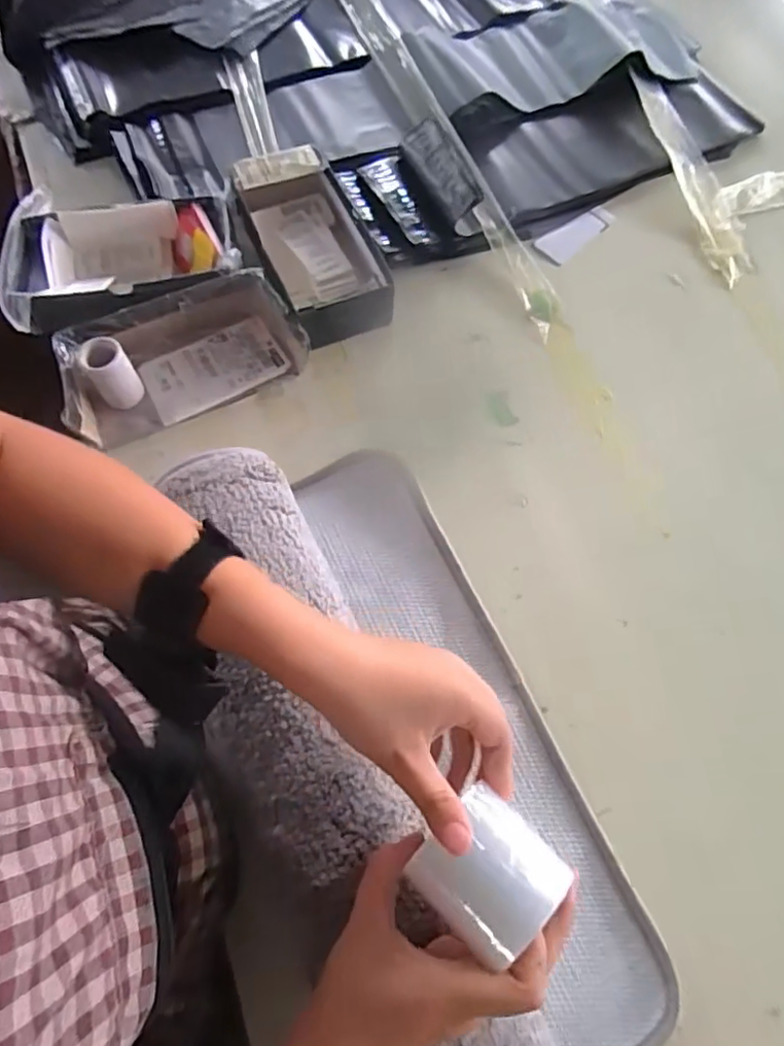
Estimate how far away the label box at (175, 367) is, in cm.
60.4
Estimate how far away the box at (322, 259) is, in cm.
65.8
